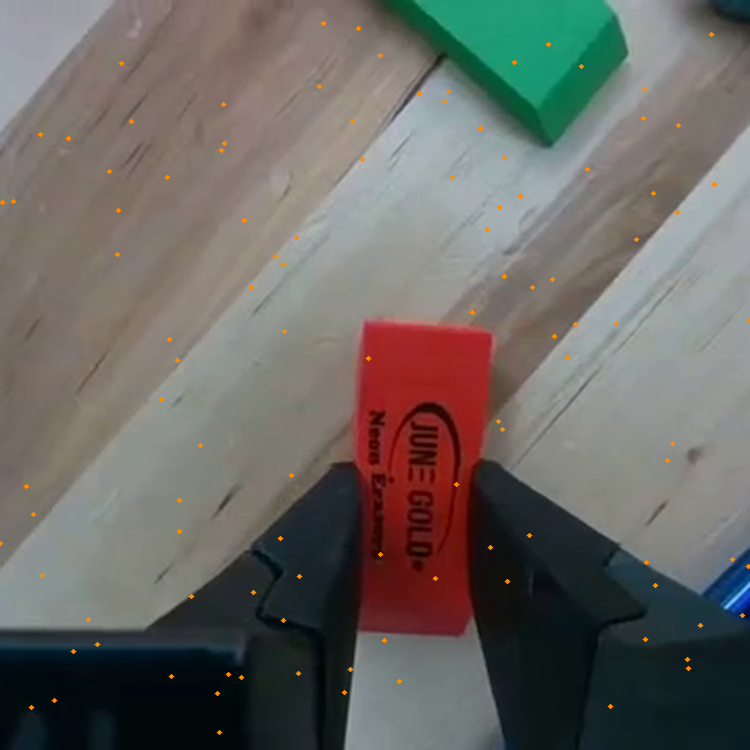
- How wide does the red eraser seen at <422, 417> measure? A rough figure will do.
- 16 mm
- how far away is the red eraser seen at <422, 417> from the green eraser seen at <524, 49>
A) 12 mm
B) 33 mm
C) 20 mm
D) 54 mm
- D
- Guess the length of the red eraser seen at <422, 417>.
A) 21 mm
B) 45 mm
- B
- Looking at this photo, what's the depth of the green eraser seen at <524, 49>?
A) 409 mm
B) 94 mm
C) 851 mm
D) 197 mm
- B
